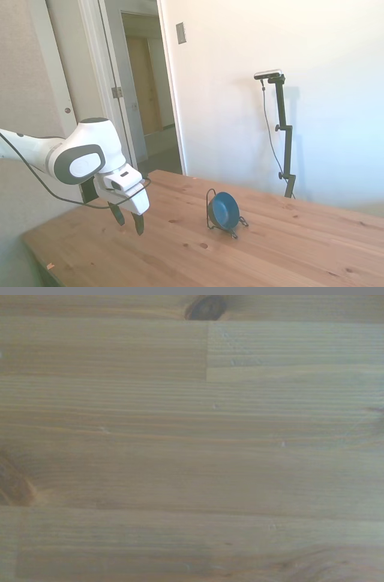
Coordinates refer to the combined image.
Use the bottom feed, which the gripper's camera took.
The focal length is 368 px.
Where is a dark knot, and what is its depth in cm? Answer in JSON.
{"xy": [207, 307], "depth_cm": 27.0}
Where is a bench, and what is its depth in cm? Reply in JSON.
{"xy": [192, 450], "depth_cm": 25.0}
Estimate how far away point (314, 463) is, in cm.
24.5
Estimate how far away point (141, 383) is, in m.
0.261
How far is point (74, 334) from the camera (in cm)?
27.0
